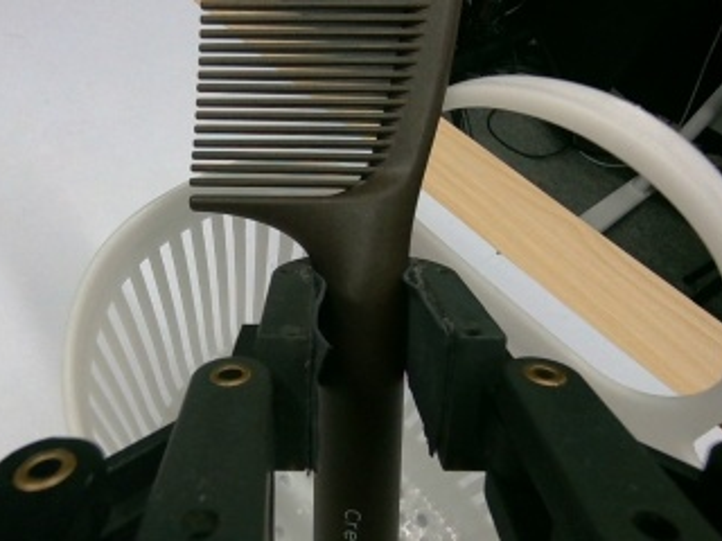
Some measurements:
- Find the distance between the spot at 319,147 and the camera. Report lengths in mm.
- 90 mm
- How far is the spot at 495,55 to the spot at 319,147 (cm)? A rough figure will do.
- 190 cm
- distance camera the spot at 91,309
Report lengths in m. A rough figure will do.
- 0.09 m
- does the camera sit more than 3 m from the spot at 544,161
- no
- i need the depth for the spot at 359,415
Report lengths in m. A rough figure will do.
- 0.09 m
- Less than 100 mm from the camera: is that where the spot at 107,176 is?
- no
